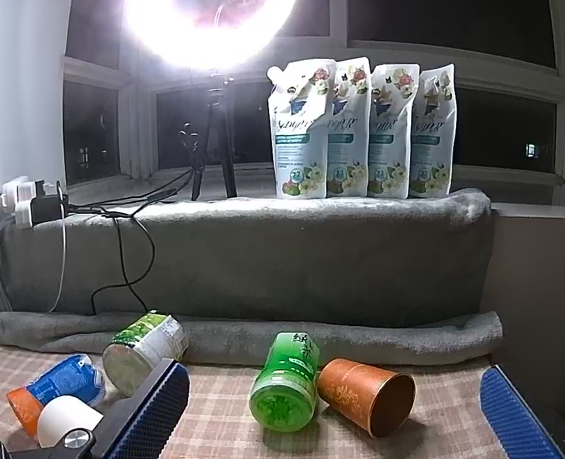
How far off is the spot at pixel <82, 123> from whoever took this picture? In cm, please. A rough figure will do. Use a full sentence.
The depth of the spot at pixel <82, 123> is 96 centimetres.
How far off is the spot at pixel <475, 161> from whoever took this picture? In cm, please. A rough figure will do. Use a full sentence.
The depth of the spot at pixel <475, 161> is 113 centimetres.
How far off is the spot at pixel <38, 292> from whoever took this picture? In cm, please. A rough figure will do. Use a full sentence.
The depth of the spot at pixel <38, 292> is 52 centimetres.
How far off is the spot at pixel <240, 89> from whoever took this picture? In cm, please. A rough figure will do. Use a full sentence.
The depth of the spot at pixel <240, 89> is 118 centimetres.
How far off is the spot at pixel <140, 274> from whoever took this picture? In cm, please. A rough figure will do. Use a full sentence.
The depth of the spot at pixel <140, 274> is 48 centimetres.
